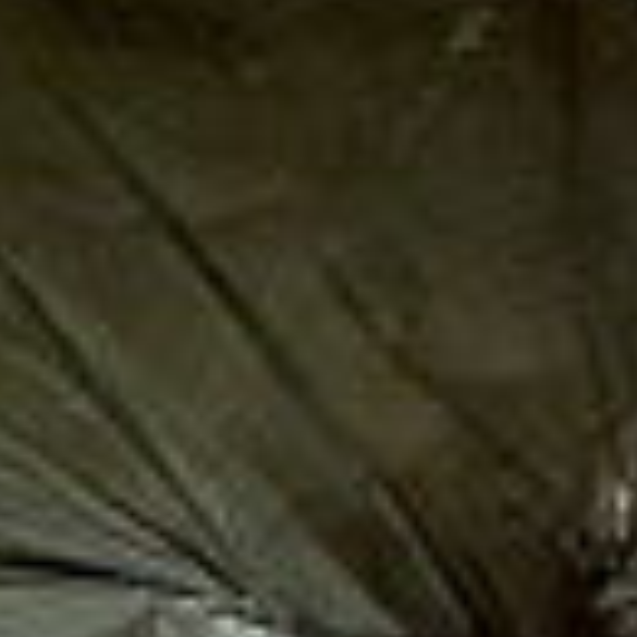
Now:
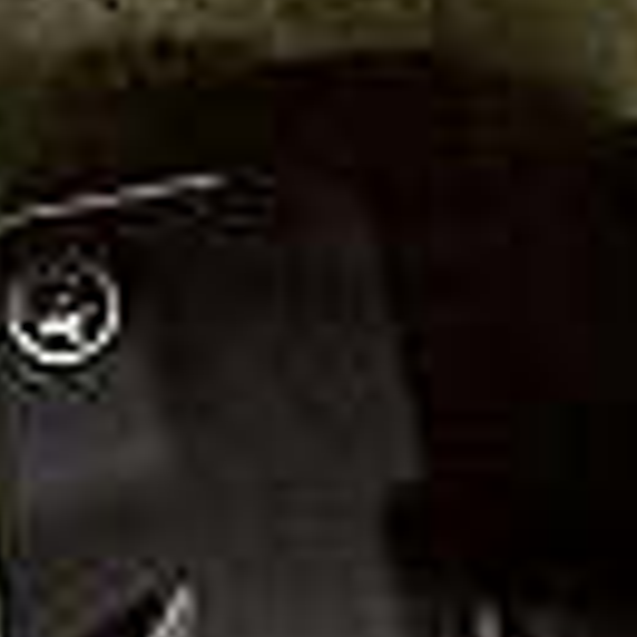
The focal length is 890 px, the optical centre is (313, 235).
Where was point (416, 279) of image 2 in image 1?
out of view
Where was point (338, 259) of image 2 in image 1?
hidden
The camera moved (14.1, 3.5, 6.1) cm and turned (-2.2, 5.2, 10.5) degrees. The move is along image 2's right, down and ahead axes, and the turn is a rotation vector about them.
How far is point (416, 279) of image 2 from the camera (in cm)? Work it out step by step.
Match in image 1: out of view, so can't triangulate
Depth ~ 50.6 cm
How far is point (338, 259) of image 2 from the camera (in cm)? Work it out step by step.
Match in image 1: hidden, so can't triangulate
Depth ~ 49.3 cm
